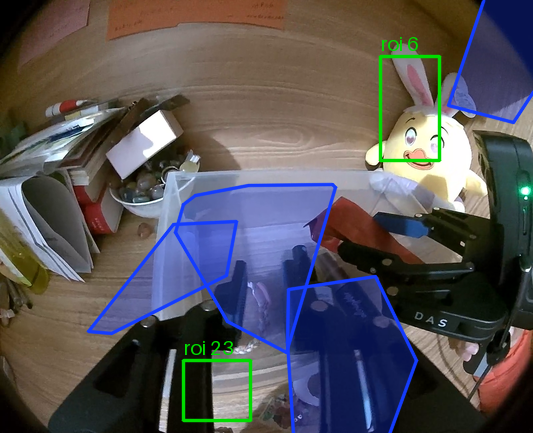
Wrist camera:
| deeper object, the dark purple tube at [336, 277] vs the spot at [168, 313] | dark purple tube at [336, 277] |
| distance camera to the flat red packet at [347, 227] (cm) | 16.6 |
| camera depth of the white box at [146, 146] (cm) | 16.1 |
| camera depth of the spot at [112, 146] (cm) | 14.8 |
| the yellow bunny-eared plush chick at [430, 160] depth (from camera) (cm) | 20.3 |
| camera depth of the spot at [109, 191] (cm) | 17.2 |
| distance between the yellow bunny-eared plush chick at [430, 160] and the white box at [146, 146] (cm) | 33.6 |
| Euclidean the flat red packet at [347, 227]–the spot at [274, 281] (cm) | 8.4 |
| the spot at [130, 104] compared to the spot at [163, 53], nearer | spot at [163, 53] |
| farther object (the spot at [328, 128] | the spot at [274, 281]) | spot at [328, 128] |
